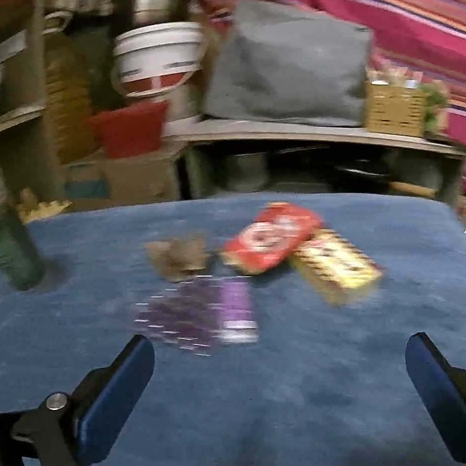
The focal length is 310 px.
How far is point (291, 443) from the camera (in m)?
0.17
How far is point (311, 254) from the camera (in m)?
0.31
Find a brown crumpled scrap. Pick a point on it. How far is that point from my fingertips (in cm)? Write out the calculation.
Where the fingertips would meet: at (277, 332), depth: about 13.1 cm
Brown crumpled scrap: at (178, 256), depth: about 28.6 cm
Forward = object depth - fingertip depth = 28.6 - 13.1 = 15.5 cm
Right of the fingertips: about -9.5 cm
Down from the fingertips: about -3.1 cm
Straight-line distance = sqrt(forward^2 + right^2 + down^2) = sqrt(15.5^2 + (-9.5)^2 + (-3.1)^2) = 18.4 cm
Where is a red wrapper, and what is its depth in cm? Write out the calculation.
Pixel: (273, 238)
Opposite edges: (235, 268), (303, 208)
Span in the image = sqrt((303 - 235)^2 + (268 - 208)^2) = 91 px
Physical span: about 9.6 cm
Distance = focal length * physical span / span in the image = 310 * 9.6 / 91 = 32.7 cm
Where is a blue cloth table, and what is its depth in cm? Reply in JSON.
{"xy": [328, 383], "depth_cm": 20.6}
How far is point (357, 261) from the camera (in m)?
0.30
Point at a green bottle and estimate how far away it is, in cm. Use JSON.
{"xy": [13, 248], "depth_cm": 23.9}
